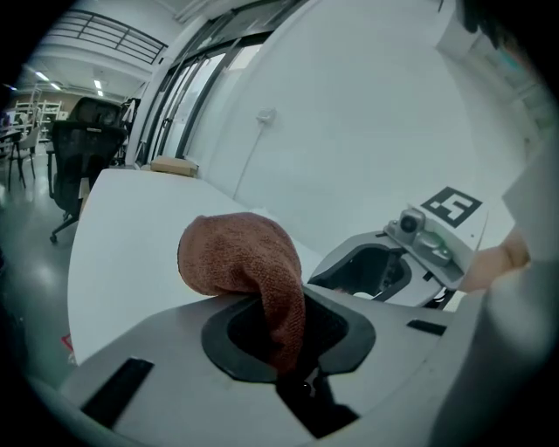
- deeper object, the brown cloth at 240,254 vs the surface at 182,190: surface at 182,190
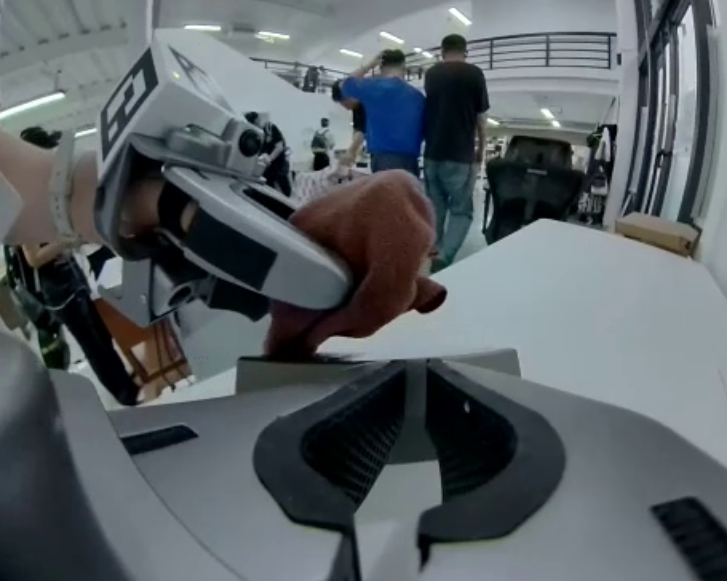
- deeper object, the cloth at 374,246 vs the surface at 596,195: surface at 596,195
